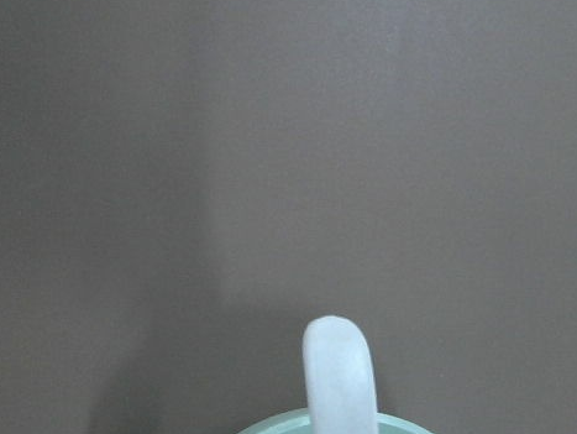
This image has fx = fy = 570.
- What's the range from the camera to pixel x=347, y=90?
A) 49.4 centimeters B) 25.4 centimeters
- B
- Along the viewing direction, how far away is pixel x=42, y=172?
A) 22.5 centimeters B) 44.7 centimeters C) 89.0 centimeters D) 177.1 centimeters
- A
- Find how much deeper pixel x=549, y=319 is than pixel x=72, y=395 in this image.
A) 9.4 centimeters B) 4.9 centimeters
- B
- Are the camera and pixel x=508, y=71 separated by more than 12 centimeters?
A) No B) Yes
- B
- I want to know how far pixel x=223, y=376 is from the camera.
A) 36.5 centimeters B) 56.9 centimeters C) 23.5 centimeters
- C
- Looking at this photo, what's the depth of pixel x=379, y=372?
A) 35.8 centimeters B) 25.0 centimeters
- B
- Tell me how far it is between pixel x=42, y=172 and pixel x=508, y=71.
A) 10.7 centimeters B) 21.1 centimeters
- B
